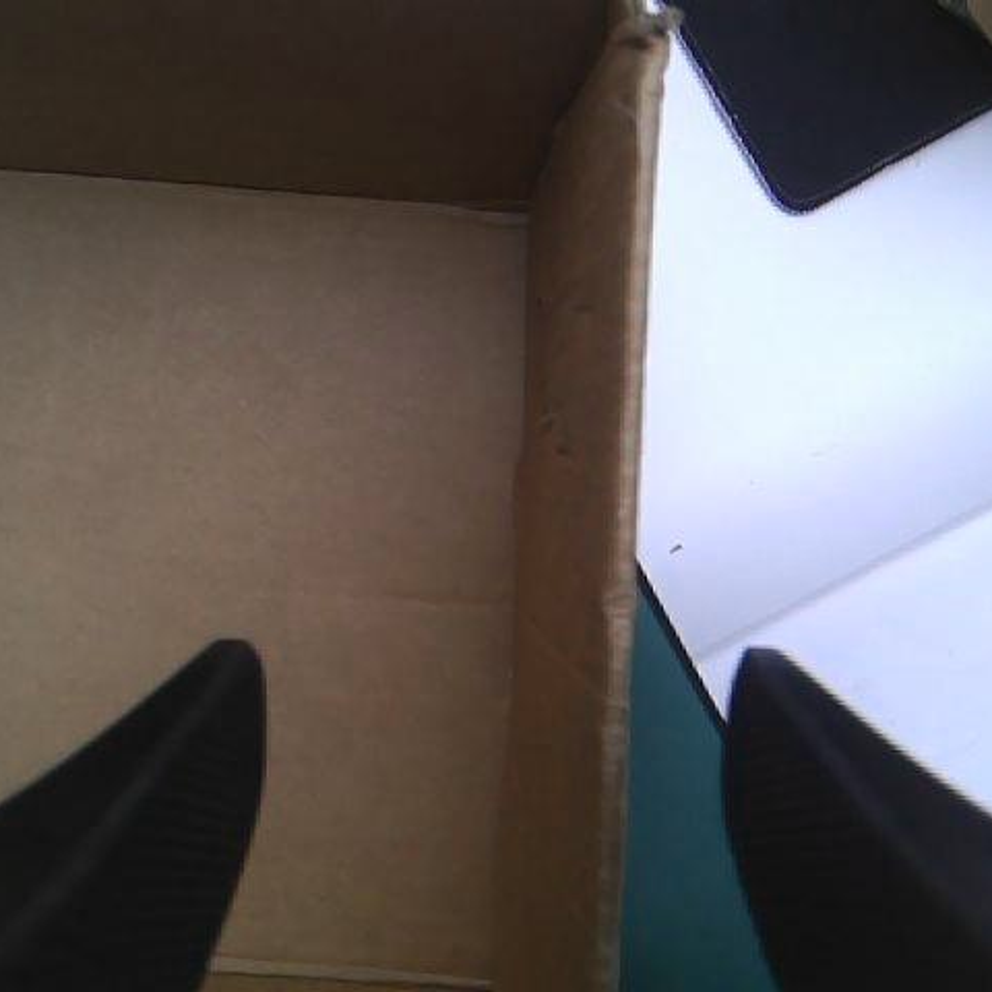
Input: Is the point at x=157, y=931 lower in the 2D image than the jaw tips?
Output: yes
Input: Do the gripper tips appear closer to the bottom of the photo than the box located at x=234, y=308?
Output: yes
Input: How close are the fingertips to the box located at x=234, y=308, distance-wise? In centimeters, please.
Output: roughly 15.1cm
